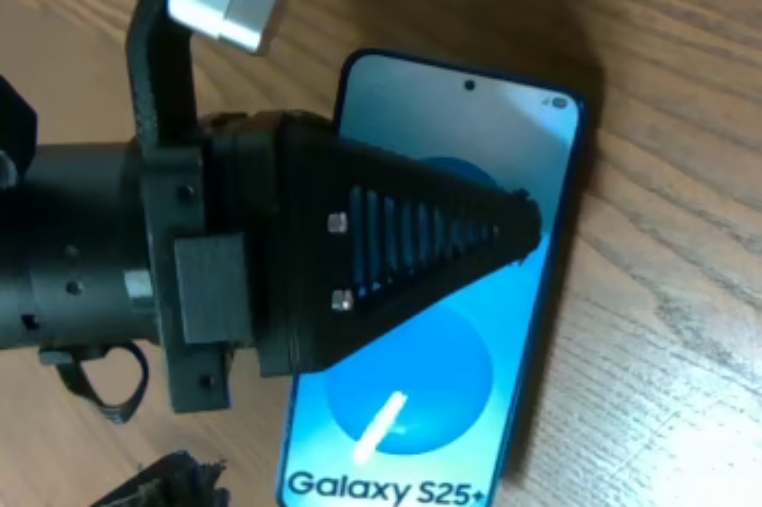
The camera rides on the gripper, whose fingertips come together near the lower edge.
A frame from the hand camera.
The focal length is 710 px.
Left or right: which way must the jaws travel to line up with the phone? Left
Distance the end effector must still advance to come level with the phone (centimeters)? 11.4 centimetres
